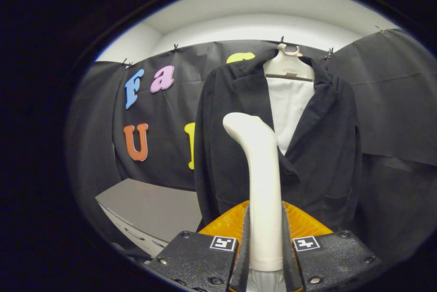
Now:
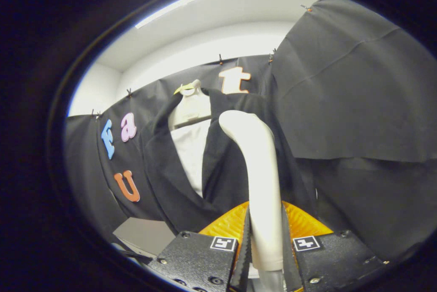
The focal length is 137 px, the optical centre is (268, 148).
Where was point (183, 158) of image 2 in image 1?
[274, 108]
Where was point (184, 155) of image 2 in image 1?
[277, 105]
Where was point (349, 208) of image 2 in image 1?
[372, 204]
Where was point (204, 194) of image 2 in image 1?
[290, 152]
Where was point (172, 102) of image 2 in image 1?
[268, 54]
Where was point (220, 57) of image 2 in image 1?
[282, 39]
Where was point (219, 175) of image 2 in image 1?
[314, 136]
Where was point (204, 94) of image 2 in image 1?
[302, 60]
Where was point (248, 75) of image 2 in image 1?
hidden
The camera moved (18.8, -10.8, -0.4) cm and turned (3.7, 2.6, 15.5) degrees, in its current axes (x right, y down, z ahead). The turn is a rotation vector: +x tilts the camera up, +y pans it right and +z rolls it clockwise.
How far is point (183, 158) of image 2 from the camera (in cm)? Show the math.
Same point in image 1: (274, 108)
Lens distortion: too large to triangulate
Estimated depth ~ 28.8 cm
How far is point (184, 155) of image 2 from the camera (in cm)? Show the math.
Same point in image 1: (277, 105)
Lens distortion: too large to triangulate
Estimated depth ~ 29.0 cm
